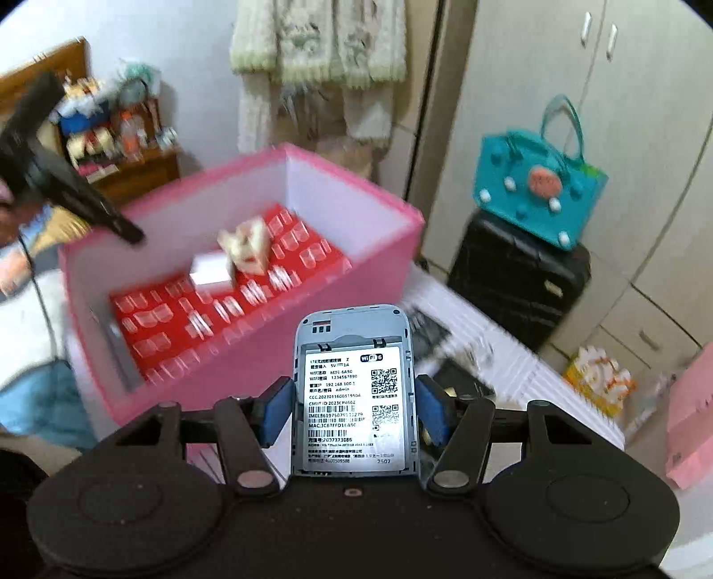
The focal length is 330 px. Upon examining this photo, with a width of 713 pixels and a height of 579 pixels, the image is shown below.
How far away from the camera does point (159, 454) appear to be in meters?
0.058

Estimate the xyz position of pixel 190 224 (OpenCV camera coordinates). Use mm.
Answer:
(-182, -94, 332)

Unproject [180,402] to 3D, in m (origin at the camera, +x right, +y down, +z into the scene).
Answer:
(-0.106, 0.058, 0.179)

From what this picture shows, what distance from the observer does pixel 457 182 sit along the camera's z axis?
99.0cm

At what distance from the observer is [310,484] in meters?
0.057

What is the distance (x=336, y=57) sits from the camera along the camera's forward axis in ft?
2.642

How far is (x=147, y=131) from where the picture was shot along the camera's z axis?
95.8 cm

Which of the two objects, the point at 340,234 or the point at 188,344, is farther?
the point at 340,234

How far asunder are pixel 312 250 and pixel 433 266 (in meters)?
0.954

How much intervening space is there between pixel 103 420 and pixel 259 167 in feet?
1.059

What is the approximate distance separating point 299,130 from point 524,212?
1.161 metres

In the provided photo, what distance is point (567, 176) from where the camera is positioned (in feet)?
1.929

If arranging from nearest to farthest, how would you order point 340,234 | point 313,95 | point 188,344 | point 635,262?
1. point 188,344
2. point 340,234
3. point 635,262
4. point 313,95

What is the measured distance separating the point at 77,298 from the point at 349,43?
1033 mm

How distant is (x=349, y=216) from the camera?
0.350m

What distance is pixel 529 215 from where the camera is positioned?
2.339 feet

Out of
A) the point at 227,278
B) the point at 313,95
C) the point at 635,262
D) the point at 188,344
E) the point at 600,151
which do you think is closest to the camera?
the point at 188,344

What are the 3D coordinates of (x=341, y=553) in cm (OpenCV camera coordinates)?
(-0.2, 3.7, 4.0)

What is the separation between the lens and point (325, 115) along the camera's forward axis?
4.262ft

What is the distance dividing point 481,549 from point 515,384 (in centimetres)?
31.1

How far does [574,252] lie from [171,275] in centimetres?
88.1

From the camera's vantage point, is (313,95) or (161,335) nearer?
(161,335)

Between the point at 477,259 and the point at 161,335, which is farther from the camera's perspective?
the point at 477,259
